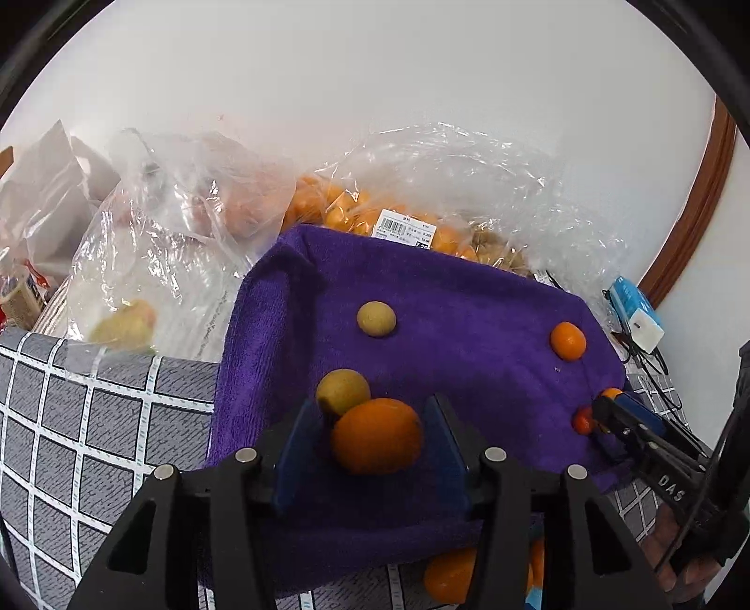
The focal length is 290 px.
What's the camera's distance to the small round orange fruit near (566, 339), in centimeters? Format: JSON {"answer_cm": 22.9}
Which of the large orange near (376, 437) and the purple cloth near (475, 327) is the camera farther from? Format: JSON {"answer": "purple cloth"}
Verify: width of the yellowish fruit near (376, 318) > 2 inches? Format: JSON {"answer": false}
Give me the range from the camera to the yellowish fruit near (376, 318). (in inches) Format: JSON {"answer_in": 7.2}
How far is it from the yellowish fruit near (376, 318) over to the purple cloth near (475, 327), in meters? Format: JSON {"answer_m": 0.098}
